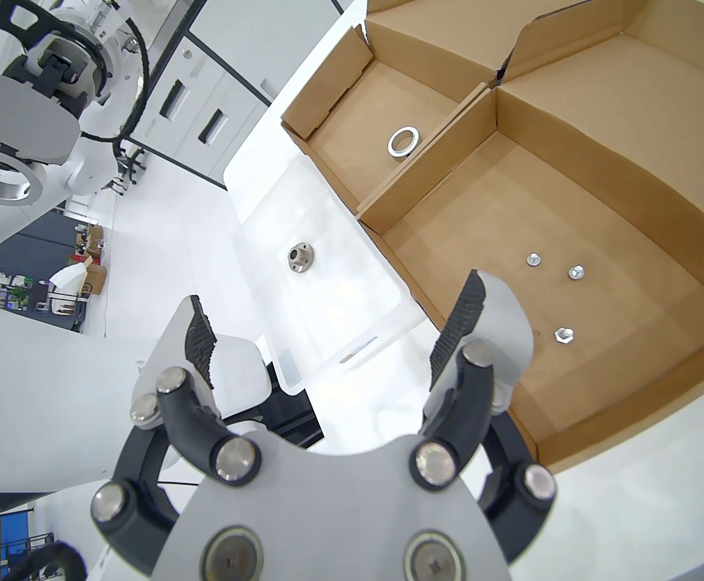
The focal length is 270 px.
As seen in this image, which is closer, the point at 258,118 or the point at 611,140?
the point at 611,140

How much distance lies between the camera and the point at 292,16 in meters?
0.758

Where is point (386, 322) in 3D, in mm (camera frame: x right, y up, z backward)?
(55, -50, -310)

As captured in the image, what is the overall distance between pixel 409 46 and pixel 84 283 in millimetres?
4814

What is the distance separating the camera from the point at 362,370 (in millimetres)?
373

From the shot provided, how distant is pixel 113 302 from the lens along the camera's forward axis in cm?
342.6

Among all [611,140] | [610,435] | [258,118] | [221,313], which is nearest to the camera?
[610,435]

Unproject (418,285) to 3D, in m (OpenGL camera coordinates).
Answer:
(0.102, -0.007, -0.346)

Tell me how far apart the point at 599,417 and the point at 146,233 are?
13.264 ft

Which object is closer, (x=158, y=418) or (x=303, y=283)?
(x=158, y=418)

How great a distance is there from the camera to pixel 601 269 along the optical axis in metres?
0.240

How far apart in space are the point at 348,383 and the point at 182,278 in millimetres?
2458

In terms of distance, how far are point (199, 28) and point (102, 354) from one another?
856 mm

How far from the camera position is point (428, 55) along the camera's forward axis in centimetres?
36.4

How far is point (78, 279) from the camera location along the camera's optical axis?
10.679 ft

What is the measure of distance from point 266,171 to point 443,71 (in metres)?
0.420

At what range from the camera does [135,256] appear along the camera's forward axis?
3.274m

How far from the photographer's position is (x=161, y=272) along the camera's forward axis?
8.812 ft

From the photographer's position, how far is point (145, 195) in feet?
11.853

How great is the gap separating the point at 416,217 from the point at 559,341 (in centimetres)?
22.2

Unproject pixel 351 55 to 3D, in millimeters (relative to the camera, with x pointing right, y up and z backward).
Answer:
(23, 418, -475)

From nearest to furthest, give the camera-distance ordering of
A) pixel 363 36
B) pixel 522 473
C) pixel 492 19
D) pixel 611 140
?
pixel 522 473, pixel 611 140, pixel 492 19, pixel 363 36

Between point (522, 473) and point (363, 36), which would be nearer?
point (522, 473)
